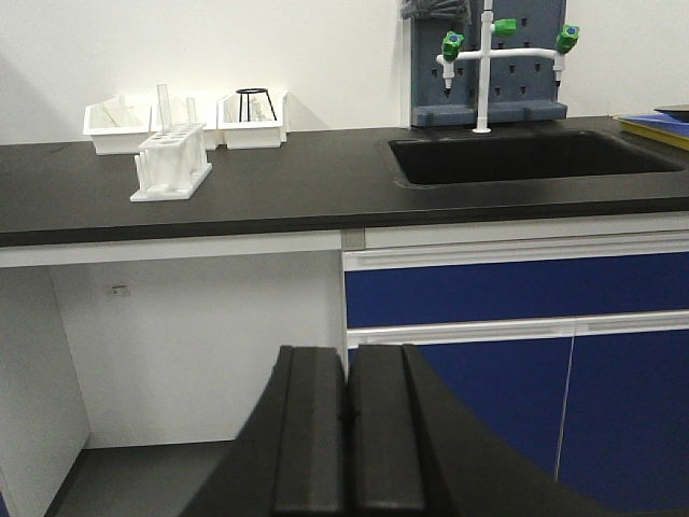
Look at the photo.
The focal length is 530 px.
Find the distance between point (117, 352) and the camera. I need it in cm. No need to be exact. 133 centimetres
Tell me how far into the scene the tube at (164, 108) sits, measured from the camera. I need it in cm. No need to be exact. 101 centimetres
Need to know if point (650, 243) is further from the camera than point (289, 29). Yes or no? no
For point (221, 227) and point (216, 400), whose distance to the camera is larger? point (216, 400)
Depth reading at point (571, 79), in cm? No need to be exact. 150 centimetres
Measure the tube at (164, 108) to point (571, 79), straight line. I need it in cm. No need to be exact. 111 centimetres
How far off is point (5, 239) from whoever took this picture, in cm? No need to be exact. 81 centimetres
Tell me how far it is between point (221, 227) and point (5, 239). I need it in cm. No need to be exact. 32 centimetres
